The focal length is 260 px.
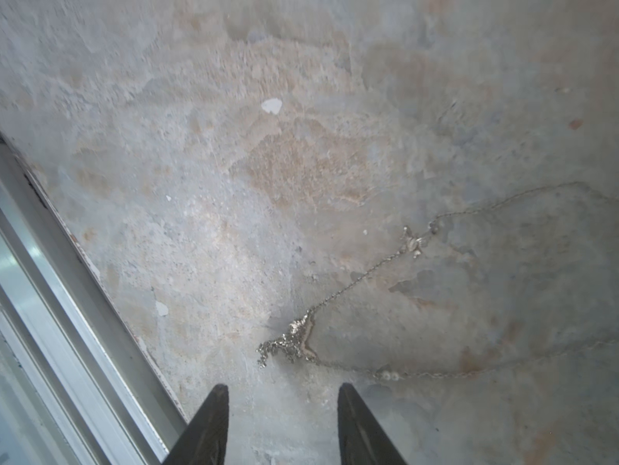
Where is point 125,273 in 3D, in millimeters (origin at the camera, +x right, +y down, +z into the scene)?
(-103, 21, 134)

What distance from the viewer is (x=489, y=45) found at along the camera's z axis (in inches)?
4.60

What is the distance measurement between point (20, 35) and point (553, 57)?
26.3 cm

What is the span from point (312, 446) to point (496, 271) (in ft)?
0.371

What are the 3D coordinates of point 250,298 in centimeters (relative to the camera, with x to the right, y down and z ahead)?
(-3.0, 3.1, 12.7)

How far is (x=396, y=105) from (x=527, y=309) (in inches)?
3.77

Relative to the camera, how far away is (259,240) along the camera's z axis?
12.6 centimetres

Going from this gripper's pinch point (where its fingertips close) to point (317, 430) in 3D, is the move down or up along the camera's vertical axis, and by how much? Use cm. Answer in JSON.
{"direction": "down", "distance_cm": 3.6}

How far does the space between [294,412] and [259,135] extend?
128 mm

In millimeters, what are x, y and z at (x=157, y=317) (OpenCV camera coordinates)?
(-84, 43, 132)

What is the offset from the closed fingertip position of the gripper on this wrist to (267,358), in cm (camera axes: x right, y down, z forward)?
(-1.2, 0.4, 3.5)

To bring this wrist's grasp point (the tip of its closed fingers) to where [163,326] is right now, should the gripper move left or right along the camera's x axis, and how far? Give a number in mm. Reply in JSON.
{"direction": "left", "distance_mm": 70}

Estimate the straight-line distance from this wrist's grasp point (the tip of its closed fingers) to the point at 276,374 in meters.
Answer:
0.037

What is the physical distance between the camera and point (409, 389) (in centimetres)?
12.1

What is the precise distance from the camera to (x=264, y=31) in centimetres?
12.5

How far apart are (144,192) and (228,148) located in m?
0.051

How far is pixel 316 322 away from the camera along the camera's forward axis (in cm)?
12.4

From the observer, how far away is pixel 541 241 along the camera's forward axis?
0.380 feet

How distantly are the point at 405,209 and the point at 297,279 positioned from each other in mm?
57

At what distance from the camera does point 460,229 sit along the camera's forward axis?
11.8 centimetres

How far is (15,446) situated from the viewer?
138 millimetres

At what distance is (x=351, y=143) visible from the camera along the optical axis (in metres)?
0.122
